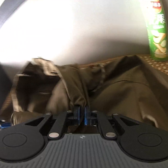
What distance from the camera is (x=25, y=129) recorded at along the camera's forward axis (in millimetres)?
57

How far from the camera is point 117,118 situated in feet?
0.269

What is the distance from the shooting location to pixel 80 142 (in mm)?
52

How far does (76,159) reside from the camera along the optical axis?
0.127ft

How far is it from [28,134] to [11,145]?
0.016 m

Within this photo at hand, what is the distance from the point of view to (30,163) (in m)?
0.031

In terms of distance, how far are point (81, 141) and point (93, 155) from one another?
1.4 cm

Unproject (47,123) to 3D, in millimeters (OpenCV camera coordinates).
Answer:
(-32, 34, 74)

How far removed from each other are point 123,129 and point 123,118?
0.020 metres

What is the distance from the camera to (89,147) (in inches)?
1.88

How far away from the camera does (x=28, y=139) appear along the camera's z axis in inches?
1.89

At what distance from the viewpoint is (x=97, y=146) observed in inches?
1.90

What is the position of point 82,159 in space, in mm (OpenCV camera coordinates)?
(-1, 39, 39)

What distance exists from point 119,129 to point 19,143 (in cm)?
7.6

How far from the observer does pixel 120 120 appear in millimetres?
76

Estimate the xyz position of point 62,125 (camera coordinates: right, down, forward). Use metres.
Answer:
(-0.017, 0.033, 0.070)

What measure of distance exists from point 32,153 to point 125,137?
0.197 ft

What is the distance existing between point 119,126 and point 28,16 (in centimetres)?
39.9
